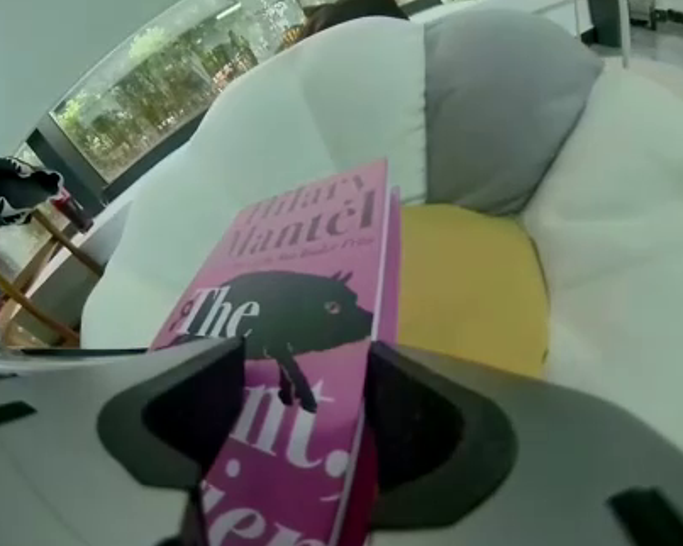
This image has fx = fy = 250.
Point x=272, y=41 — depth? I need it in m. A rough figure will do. 0.61 m.
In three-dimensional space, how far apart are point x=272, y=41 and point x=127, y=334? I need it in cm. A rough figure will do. I get 93 cm.
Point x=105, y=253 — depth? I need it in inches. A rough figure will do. It's 21 in away.
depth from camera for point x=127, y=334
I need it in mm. Its depth is about 291 mm.
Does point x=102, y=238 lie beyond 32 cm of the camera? yes
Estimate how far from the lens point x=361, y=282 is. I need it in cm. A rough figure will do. Roughly 11 cm.
